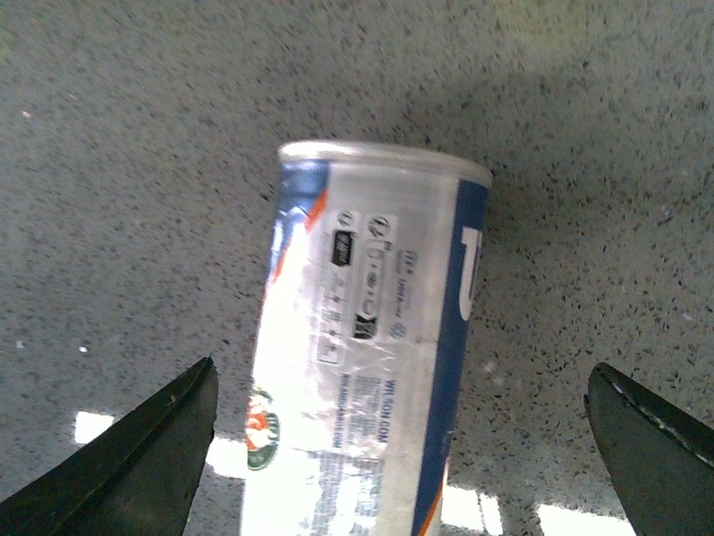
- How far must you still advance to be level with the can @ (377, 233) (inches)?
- approx. 1.5 inches
